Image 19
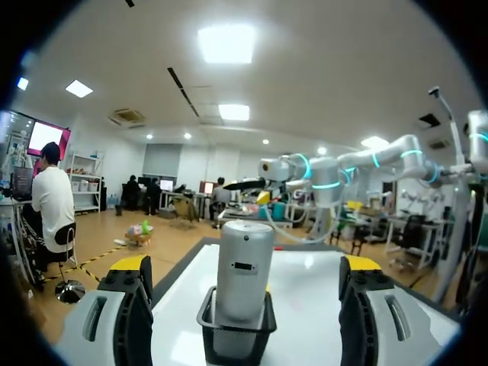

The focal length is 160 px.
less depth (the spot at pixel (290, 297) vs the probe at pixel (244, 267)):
The probe at pixel (244, 267).
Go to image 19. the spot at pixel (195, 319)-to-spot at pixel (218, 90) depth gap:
85.2 in.
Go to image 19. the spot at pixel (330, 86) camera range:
71.7 in.
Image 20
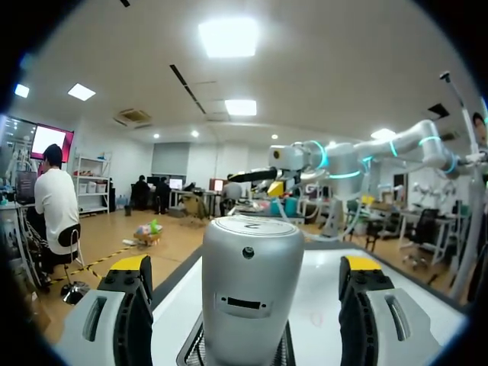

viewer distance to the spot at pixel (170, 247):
83.5 in.
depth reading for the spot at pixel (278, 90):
91.5 in.
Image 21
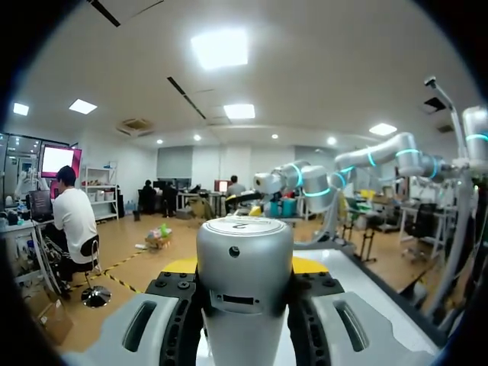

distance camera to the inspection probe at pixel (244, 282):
2.5 in.
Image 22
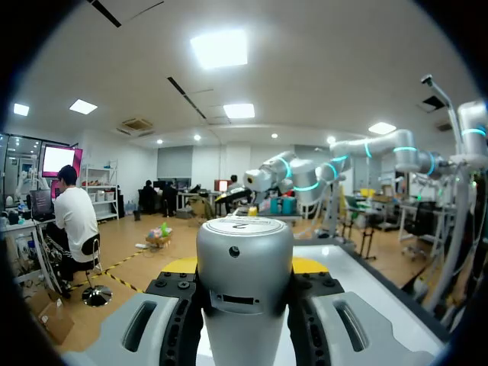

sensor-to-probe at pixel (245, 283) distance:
2.6 in.
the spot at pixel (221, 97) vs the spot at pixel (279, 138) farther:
The spot at pixel (279, 138).
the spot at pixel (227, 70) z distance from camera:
71.3 in.
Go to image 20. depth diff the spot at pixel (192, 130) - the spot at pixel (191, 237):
55.0 in.
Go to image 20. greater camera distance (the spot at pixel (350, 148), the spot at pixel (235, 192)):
The spot at pixel (235, 192).
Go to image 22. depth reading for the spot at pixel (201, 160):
202.0 in.
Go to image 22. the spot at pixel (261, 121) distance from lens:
146.9 in.
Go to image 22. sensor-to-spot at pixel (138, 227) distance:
122.8 in.
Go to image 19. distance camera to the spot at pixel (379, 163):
23.2 in.
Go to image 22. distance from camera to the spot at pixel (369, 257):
68.2 in.
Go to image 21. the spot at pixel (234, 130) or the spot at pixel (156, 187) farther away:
The spot at pixel (156, 187).
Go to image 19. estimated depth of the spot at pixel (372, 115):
85.8 in.
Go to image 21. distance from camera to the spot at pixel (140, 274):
55.4 in.
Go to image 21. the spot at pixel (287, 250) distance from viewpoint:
2.9 in.
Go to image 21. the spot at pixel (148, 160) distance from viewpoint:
198.8 in.
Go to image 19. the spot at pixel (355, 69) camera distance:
50.4 in.
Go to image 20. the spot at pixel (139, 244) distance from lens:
78.3 in.
